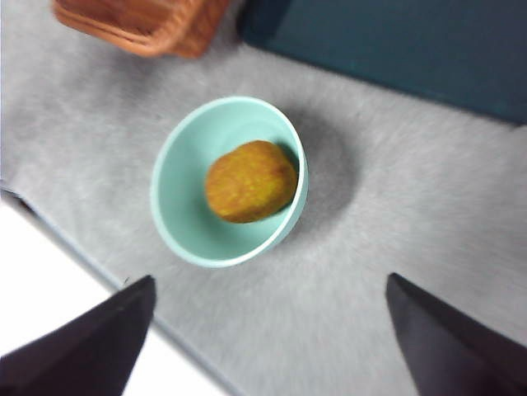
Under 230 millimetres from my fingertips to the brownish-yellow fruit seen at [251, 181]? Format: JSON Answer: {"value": true}
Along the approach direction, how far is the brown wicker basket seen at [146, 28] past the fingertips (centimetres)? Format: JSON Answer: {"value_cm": 32.7}
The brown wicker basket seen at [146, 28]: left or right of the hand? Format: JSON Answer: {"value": "left"}
